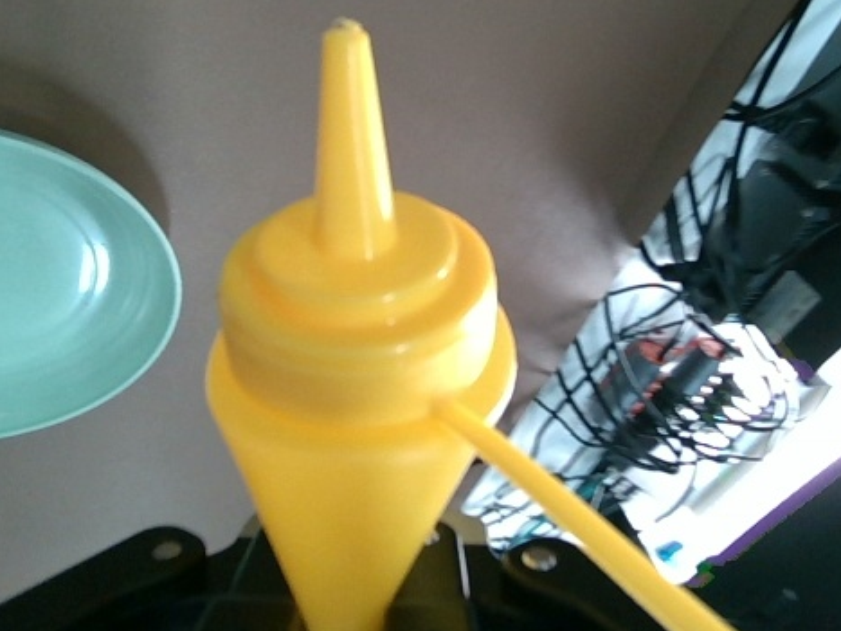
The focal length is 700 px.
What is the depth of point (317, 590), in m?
0.098
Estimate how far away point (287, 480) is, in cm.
8.9
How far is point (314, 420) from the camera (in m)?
0.087
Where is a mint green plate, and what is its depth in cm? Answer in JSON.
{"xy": [15, 282], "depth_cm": 34.0}
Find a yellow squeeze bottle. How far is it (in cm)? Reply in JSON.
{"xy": [362, 363], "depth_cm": 8.5}
